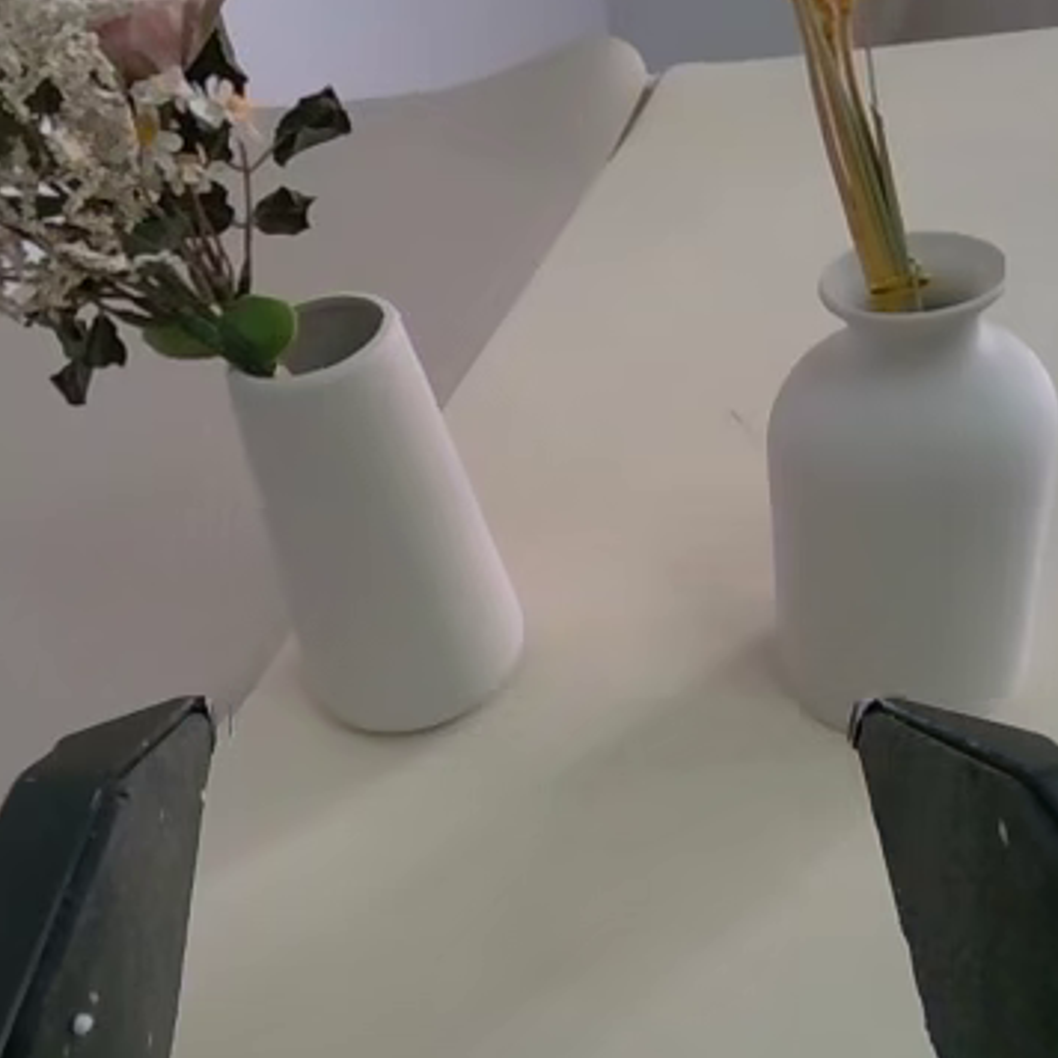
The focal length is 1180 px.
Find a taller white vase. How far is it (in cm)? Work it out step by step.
Position in the image: (916, 420)
Edges: (771, 481), (1053, 481)
Apparent span = 1053 - 771 = 282 px
Real span ≈ 7.1 cm
Distance = focal length · real span / apparent span = 1180 · 7.1 / 282 = 29.7 cm
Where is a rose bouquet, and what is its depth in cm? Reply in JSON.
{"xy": [52, 114], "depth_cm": 25.4}
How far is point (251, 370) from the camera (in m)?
0.330
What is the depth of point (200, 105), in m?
0.267
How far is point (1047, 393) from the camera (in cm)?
29.6
